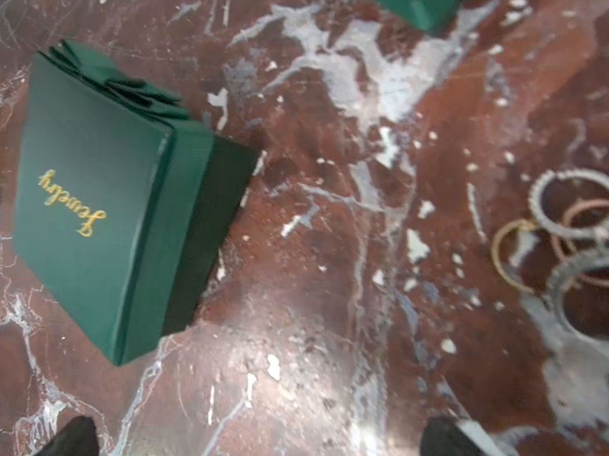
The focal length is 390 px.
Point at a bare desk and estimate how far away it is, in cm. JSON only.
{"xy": [315, 372], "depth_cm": 14.2}
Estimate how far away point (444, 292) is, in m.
0.121
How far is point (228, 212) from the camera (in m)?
0.158
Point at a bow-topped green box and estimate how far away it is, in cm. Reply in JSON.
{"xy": [104, 209], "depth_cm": 13.4}
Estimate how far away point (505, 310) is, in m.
0.112
